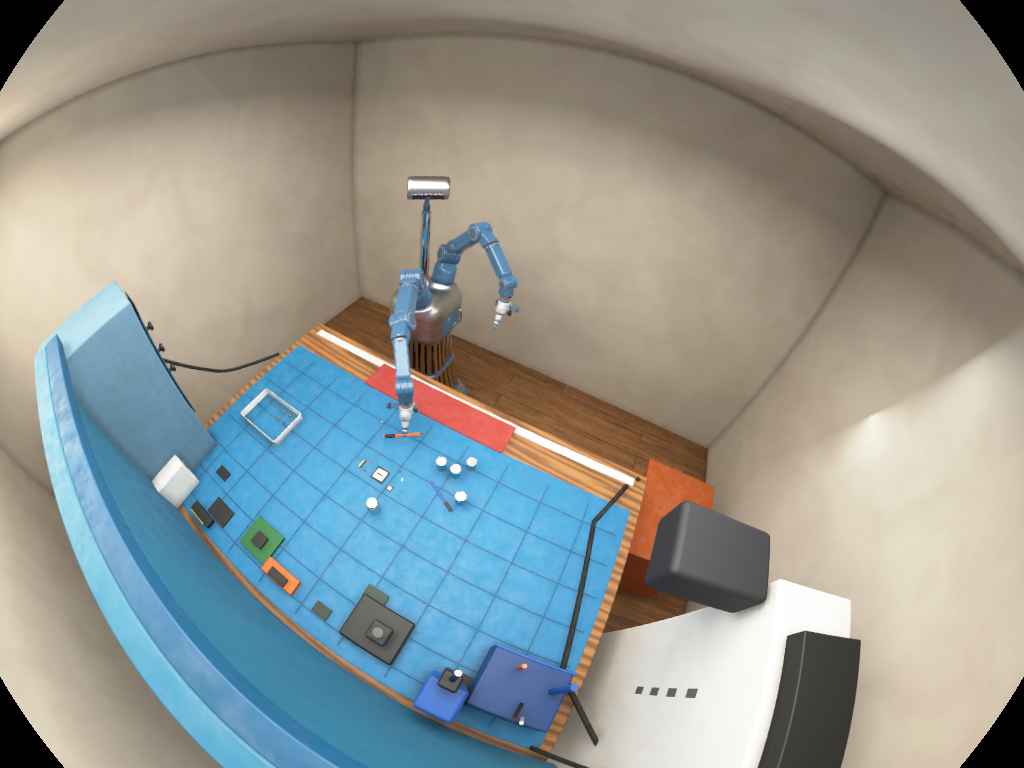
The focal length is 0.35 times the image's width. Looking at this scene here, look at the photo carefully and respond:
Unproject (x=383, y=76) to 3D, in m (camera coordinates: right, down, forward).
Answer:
(-0.959, -2.295, 1.826)

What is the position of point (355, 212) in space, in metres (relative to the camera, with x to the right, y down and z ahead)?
(-1.439, -1.577, 2.790)

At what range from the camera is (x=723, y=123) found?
4.384 ft

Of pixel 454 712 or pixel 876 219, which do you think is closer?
pixel 454 712

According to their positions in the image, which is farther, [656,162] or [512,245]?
[512,245]

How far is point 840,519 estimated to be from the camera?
3.241 feet

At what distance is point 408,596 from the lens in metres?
1.101

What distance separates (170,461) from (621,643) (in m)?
2.092

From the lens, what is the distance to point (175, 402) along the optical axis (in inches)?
39.55

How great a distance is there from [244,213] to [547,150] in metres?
2.077

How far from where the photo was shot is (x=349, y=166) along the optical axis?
2.424 meters

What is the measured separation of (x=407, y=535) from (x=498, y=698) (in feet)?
2.316

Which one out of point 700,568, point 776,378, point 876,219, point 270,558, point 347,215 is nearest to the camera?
point 700,568

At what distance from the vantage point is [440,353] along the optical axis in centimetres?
217.2

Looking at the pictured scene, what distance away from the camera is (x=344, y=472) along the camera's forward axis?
1387 millimetres

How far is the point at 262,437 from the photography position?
1.397 m

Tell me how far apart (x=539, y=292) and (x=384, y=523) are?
1.960 meters

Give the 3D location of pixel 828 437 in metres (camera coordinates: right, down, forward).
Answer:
(1.620, 0.274, 1.296)

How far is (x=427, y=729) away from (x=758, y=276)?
8.898 ft

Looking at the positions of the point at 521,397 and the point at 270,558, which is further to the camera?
the point at 521,397

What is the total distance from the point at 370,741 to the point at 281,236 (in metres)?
2.947

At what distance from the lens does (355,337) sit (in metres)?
3.058

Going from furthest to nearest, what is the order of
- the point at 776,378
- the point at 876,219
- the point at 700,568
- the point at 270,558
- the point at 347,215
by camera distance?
the point at 347,215, the point at 776,378, the point at 876,219, the point at 270,558, the point at 700,568
